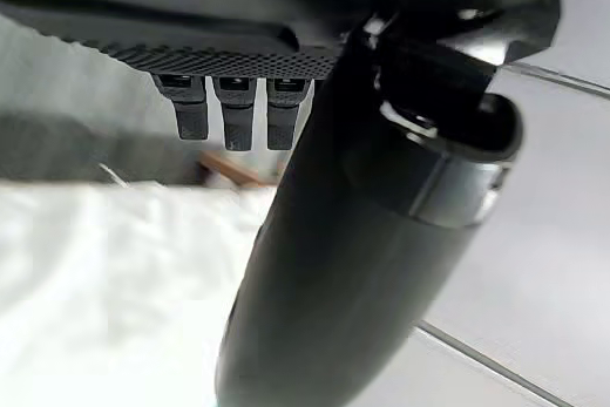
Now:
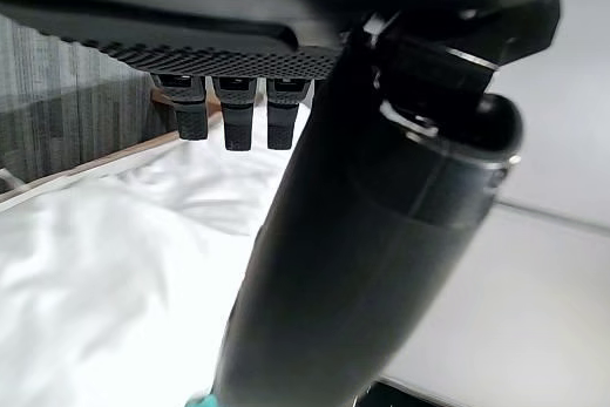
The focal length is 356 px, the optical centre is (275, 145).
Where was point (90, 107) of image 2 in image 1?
[142, 149]
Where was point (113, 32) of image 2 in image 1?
on the gripper
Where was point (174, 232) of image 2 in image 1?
[233, 259]
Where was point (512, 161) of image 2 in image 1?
on the gripper
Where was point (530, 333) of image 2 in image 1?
out of view
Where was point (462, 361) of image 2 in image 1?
out of view
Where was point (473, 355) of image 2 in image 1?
out of view
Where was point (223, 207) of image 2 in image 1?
hidden
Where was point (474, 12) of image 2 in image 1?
on the gripper
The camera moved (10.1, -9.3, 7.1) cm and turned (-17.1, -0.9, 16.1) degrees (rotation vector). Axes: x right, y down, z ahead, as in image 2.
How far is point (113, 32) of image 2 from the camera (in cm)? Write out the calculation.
In image 1: it moves with the camera, so can't triangulate
Depth by eye ≈ 6.7 cm
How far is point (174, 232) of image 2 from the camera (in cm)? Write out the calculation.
In image 1: (233, 259)
Lens distortion: small
With the camera's turn undone = (233, 259) rotated by (17.1, 0.9, -16.1) degrees = (258, 156)
Disparity in x = 258 - 174 = 84 px
Pixels from centre = 258 - 275 = -17 px
Depth = (focal length * move right - pixels from centre * move ahead) / disparity = (356 * 10.1 - (-17) * 7.1) / 84 = (3595.6 - (-120.7)) / 84 = 3716.3 / 84 = 44.2 cm
